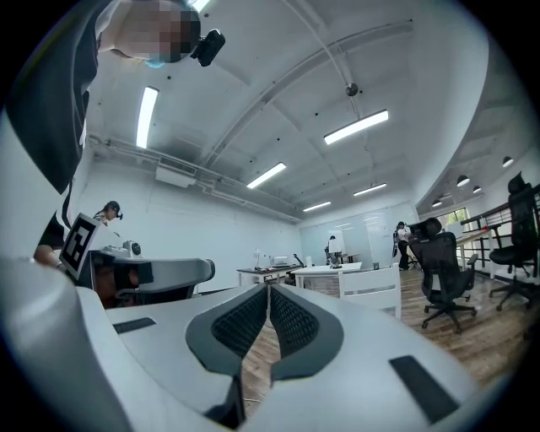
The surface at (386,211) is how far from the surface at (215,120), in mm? I get 6568 mm.
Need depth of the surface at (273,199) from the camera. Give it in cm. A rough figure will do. Approximately 576 cm.
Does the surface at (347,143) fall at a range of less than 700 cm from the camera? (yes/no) yes
